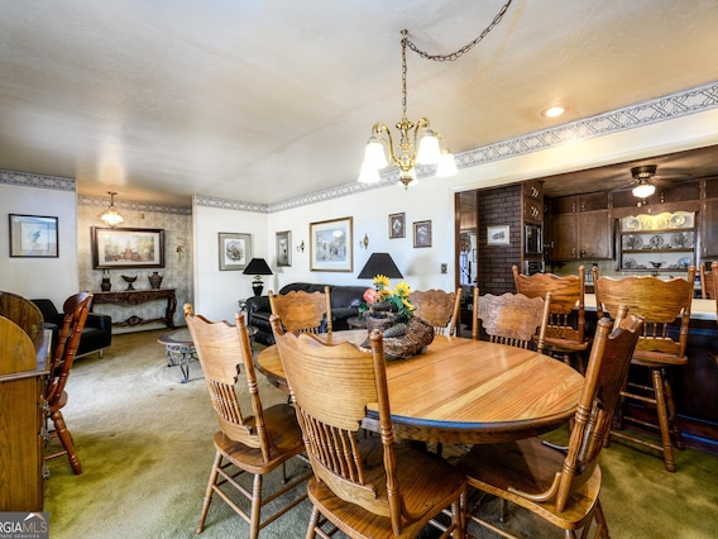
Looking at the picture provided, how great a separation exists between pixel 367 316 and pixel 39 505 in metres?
1.68

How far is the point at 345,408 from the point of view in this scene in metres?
0.92

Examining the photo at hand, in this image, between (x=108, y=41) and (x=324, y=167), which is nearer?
(x=108, y=41)

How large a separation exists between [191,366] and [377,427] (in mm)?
3925

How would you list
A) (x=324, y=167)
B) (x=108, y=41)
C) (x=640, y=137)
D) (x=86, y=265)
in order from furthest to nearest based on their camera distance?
(x=86, y=265)
(x=324, y=167)
(x=640, y=137)
(x=108, y=41)

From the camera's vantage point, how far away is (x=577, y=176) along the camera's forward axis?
4.40 metres

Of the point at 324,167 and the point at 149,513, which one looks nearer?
the point at 149,513

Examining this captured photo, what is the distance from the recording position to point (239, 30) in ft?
5.96

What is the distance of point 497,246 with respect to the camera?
15.2ft

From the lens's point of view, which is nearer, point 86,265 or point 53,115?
point 53,115

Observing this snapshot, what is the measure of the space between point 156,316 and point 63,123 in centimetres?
455

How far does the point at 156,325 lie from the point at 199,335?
251 inches

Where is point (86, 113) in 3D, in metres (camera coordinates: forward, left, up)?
(2.83, 2.16, 1.25)

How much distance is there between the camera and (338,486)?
41.9 inches

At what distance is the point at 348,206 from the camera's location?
5241 mm

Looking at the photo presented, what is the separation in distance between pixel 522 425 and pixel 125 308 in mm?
7256

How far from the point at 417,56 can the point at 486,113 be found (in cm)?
104

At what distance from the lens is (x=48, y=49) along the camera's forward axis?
6.57 feet

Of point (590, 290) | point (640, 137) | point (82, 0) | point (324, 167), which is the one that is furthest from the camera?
point (590, 290)

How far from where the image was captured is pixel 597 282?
213 cm

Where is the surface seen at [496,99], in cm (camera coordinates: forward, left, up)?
(253, -103, 128)

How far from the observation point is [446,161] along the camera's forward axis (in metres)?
2.04

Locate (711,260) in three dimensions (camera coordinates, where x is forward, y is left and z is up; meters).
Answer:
(4.48, -4.81, 0.13)
